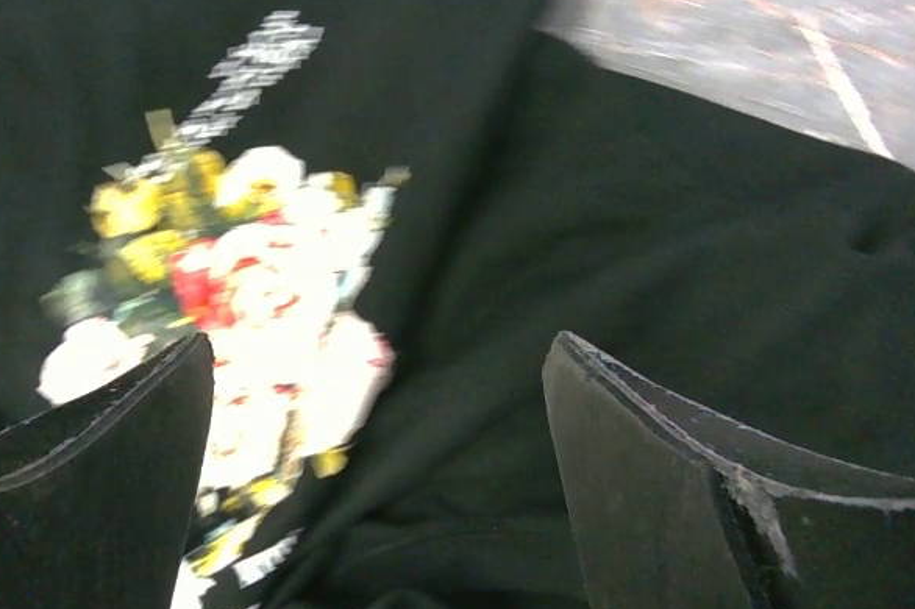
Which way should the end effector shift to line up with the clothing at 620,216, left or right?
Right.

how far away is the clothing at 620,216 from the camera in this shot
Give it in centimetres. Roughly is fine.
27 centimeters.

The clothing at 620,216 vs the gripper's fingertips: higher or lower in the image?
Higher.

